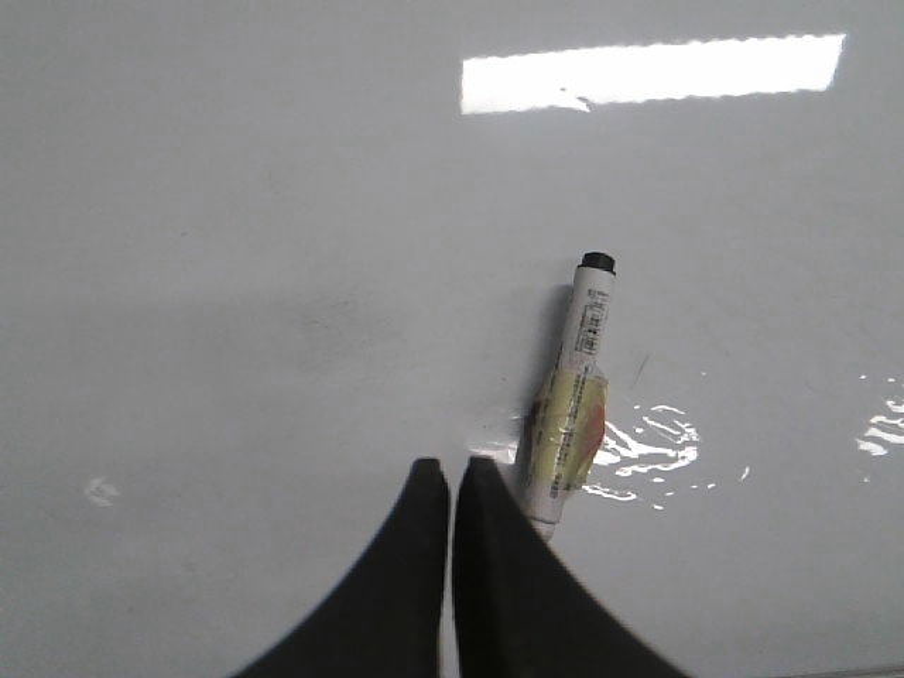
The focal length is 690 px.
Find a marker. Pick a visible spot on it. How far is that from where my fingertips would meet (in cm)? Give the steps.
Where the fingertips would meet: at (450, 508), depth ≈ 11.6 cm
Marker: at (569, 408), depth ≈ 26.3 cm
Forward = object depth - fingertip depth = 26.3 - 11.6 = 14.7 cm
Right of the fingertips ≈ 4.4 cm
Down from the fingertips ≈ 0.4 cm
Distance = sqrt(forward^2 + right^2 + down^2) = sqrt(14.7^2 + 4.4^2 + 0.4^2) = 15.3 cm
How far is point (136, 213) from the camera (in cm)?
28.2
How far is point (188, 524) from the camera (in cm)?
27.4
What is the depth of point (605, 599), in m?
0.282
